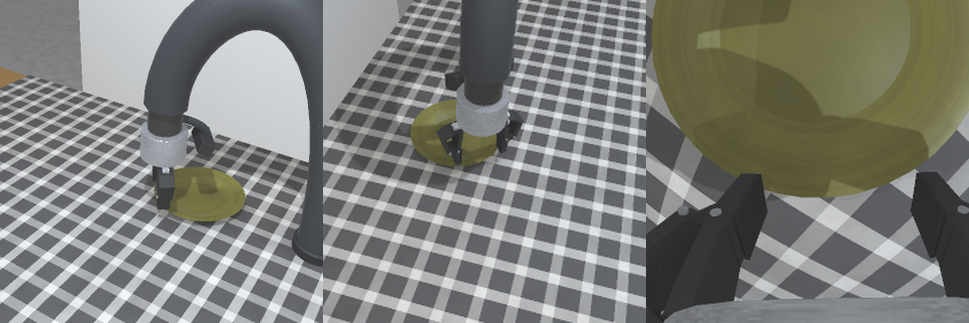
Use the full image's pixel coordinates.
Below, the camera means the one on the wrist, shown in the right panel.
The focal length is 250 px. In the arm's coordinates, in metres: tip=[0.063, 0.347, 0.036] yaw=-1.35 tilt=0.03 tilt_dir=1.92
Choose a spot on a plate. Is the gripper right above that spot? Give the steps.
Plate: at (820, 53)
Spot straight below the gripper: (839, 181)
Offset right in the image ~ -0.009 m
Offset up in the image ~ 0.066 m
Image right, in the arm's axes = (cos(yaw), sin(yaw)) = (cos(-1.35), sin(-1.35)) = (0.219, -0.976)
Image up, in the arm's axes = (-sin(yaw), cos(yaw)) = (0.976, 0.219)
Move = offset right * image right + offset up * image up = -0.009 * (0.219, -0.976) + 0.066 * (0.976, 0.219) = (0.062, 0.023) m
New position = tip + move = (0.063, 0.347) + (0.062, 0.023) = (0.125, 0.370) m
Length of the move = sqrt(0.062**2 + 0.023**2) = 0.066 m
Lined up (within 0.02 m)? 0.066 >= 0.02, so no
